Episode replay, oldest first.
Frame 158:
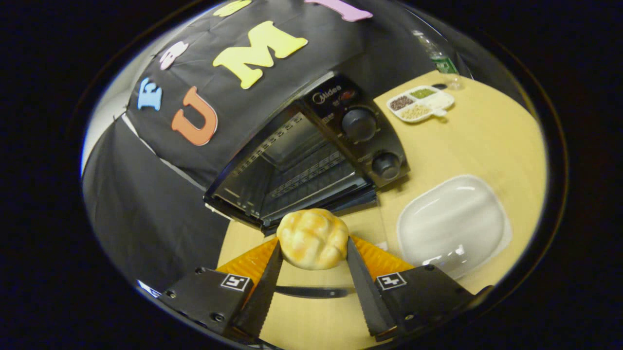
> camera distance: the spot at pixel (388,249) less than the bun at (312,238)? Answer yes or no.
No.
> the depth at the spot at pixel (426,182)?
~21.2 cm.
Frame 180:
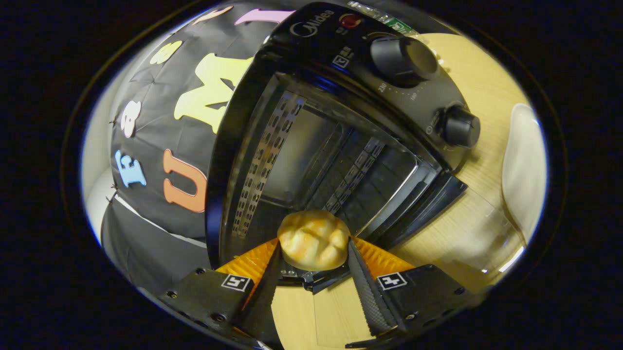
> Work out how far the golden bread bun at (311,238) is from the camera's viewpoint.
~11.9 cm.
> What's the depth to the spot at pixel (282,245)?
~12.4 cm.
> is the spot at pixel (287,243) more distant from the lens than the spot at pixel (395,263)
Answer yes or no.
Yes.
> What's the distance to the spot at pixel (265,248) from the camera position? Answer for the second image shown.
~11.3 cm.
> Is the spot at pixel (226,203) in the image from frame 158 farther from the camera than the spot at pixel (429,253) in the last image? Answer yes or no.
Yes.
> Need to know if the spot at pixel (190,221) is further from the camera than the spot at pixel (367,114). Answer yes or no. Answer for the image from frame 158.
Yes.
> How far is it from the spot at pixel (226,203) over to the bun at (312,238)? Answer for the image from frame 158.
~24.3 cm.
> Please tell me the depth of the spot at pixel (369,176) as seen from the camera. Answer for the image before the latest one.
~23.3 cm.
